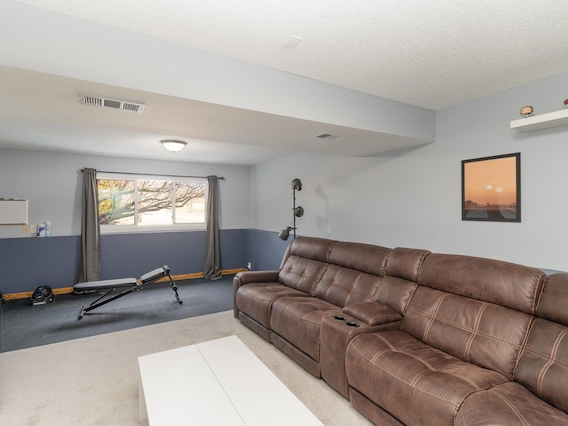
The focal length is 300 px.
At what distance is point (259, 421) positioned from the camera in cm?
152

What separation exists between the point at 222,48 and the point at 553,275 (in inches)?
103

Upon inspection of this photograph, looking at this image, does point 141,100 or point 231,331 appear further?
point 231,331

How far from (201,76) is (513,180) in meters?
2.80

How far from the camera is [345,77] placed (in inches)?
101

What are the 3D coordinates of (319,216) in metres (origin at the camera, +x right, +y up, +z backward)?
(0.59, -0.06, -5.04)

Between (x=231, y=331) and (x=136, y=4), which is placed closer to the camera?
(x=136, y=4)

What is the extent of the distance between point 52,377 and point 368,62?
373cm

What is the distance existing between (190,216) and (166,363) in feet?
16.1

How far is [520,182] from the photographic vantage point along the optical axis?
270 cm

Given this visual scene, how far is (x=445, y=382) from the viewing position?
1687 mm

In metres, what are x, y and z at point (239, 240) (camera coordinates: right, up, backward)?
(-1.03, -0.64, -7.06)

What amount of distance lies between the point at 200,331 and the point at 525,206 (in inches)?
141

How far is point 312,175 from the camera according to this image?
5.18 meters

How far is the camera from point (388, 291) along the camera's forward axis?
2.74 meters

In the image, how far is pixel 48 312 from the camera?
4403 mm

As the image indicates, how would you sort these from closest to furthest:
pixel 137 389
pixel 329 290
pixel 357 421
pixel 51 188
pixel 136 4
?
pixel 136 4, pixel 357 421, pixel 137 389, pixel 329 290, pixel 51 188

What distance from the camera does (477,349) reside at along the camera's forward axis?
1983 mm

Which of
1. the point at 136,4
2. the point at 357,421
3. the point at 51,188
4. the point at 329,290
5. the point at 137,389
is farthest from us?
the point at 51,188

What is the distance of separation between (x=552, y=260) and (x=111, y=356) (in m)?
4.12

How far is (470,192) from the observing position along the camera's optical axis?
3043 mm

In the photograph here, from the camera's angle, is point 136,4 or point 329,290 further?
point 329,290

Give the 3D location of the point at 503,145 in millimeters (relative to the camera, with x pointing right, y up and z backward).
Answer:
(2031, 624, -2812)
